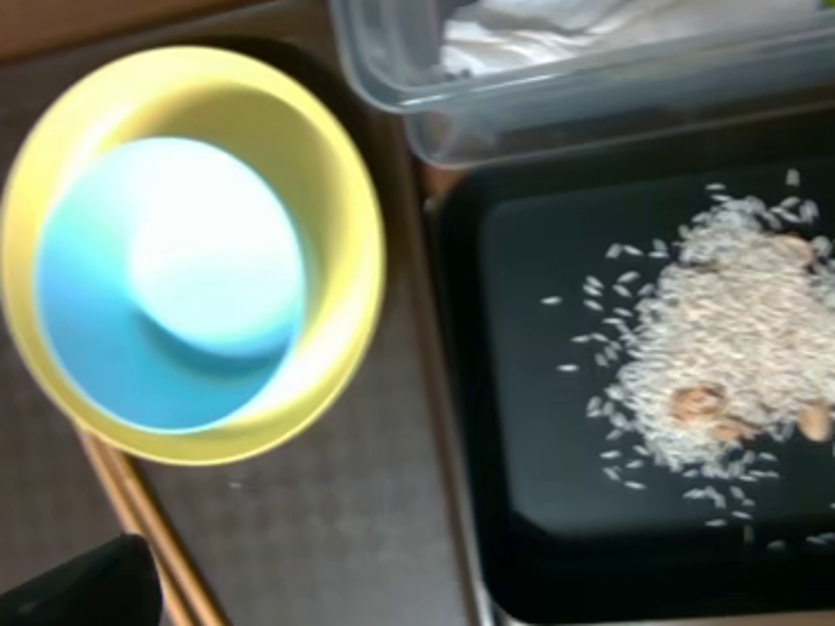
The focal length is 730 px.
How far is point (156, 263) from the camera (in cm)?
34.1
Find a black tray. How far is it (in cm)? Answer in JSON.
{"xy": [604, 553], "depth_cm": 32.6}
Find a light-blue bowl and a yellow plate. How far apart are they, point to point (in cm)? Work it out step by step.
Light-blue bowl: pixel (172, 284), depth ≈ 34.1 cm
Yellow plate: pixel (183, 92), depth ≈ 32.8 cm
Difference in the image plane ≈ 8.7 cm
Depth difference = 34.1 - 32.8 = 1.3 cm
Total distance = sqrt(difference in the image plane^2 + depth difference^2) = sqrt(8.7^2 + 1.3^2) = 8.8 cm
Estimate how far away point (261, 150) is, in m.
0.328
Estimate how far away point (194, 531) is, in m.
0.353
